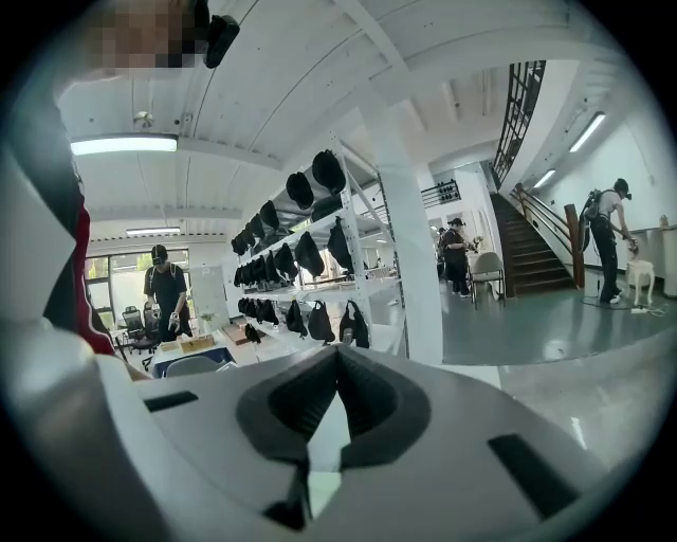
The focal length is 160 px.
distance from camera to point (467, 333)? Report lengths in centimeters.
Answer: 139.7 centimeters
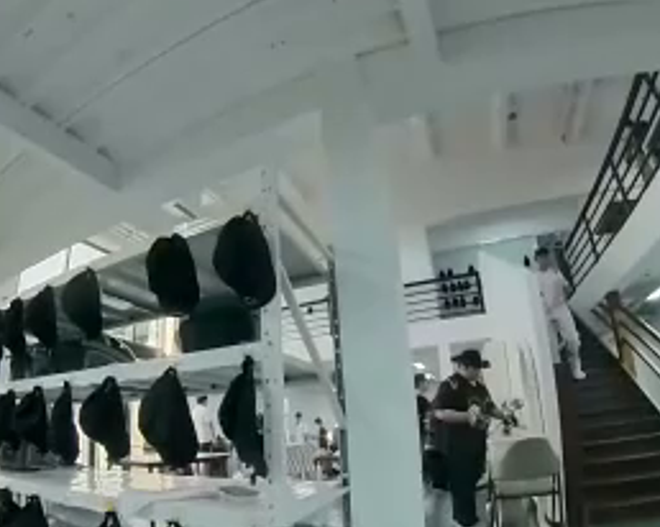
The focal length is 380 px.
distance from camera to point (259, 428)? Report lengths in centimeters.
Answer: 81.6 centimeters
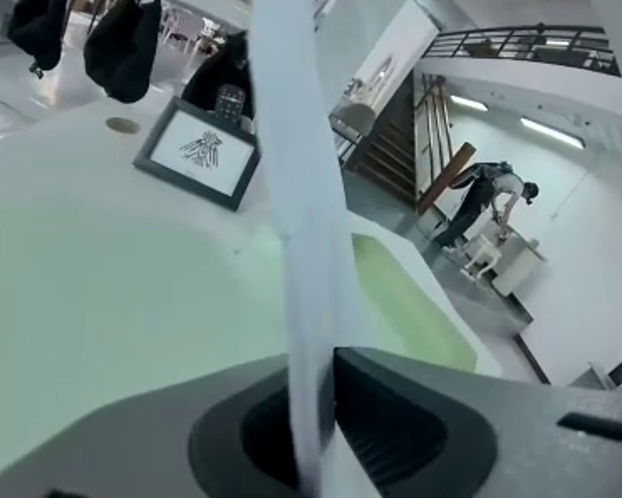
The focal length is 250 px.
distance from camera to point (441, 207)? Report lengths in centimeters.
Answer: 432.9 centimeters
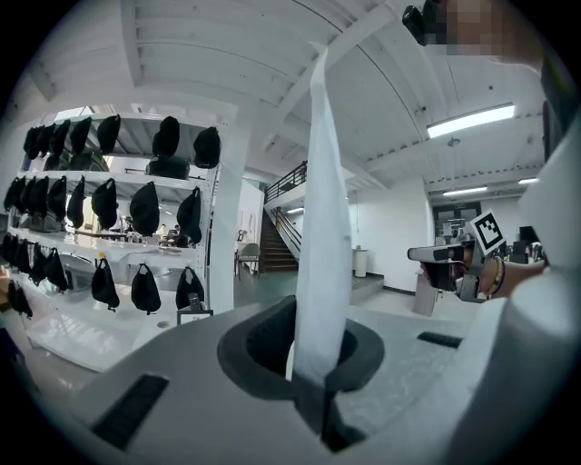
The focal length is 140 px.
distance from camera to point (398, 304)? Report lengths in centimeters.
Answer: 208.4 centimeters
